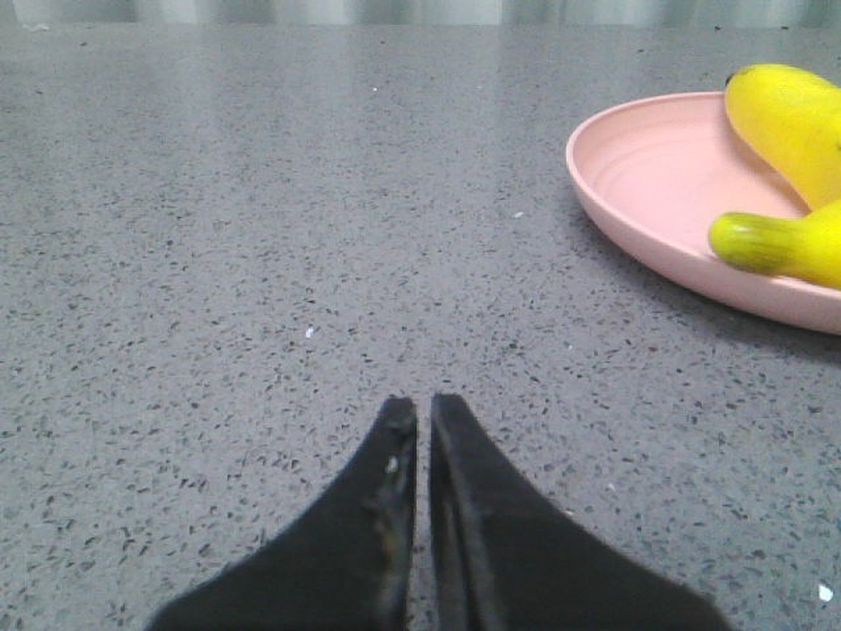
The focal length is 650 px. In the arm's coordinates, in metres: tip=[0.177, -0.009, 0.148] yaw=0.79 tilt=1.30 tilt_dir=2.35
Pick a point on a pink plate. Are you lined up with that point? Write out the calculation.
Pink plate: at (645, 197)
Where the gripper would land if lowered straight down: (407, 596)
Error right in the image ≈ 0.106 m
Error up in the image ≈ 0.189 m
Image right, in the arm's axes = (cos(yaw), sin(yaw)) = (cos(0.79), sin(0.79)) = (0.704, 0.710)
Image up, in the arm's axes = (-sin(yaw), cos(yaw)) = (-0.710, 0.704)
Move = error right × image right + error up × image up = 0.106 × (0.704, 0.710) + 0.189 × (-0.710, 0.704) = (-0.060, 0.208) m
Goal = tip + move = (0.177, -0.009) + (-0.060, 0.208) = (0.117, 0.199) m
Length of the move = √((-0.060)² + 0.208²) = 0.216 m
Lined up (within 0.02 m)? 0.216 ≥ 0.02, so no
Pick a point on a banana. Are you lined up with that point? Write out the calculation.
Banana: at (795, 124)
Where the gripper would land if lowered straight down: (407, 596)
Error right in the image ≈ 0.159 m
Error up in the image ≈ 0.188 m
Image right, in the arm's axes = (cos(yaw), sin(yaw)) = (cos(0.79), sin(0.79)) = (0.704, 0.710)
Image up, in the arm's axes = (-sin(yaw), cos(yaw)) = (-0.710, 0.704)
Move = error right × image right + error up × image up = 0.159 × (0.704, 0.710) + 0.188 × (-0.710, 0.704) = (-0.022, 0.245) m
Goal = tip + move = (0.177, -0.009) + (-0.022, 0.245) = (0.155, 0.236) m
Length of the move = √((-0.022)² + 0.245²) = 0.246 m
Lined up (within 0.02 m)? 0.246 ≥ 0.02, so no
